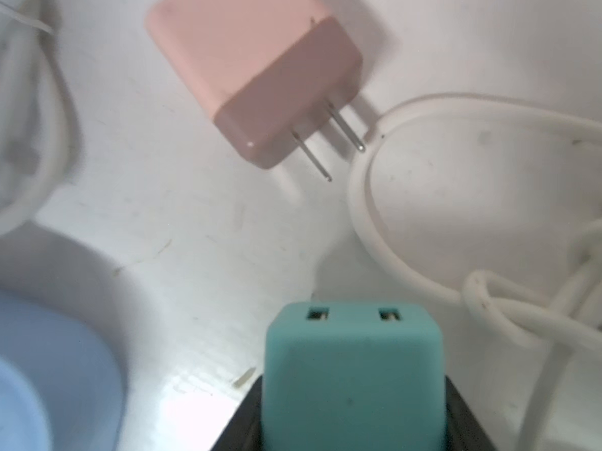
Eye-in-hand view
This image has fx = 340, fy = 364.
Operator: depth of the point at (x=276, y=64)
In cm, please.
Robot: It's about 8.4 centimetres away.
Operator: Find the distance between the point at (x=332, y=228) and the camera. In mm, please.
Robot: Its depth is about 110 millimetres.
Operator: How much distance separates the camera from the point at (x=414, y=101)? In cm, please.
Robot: The depth is 10.5 centimetres.
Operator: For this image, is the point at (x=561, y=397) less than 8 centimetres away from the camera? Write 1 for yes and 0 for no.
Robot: 0
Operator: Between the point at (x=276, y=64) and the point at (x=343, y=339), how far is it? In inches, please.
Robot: Best guess: 2.5 inches.
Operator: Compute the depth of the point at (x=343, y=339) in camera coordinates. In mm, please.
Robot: The depth is 75 millimetres.
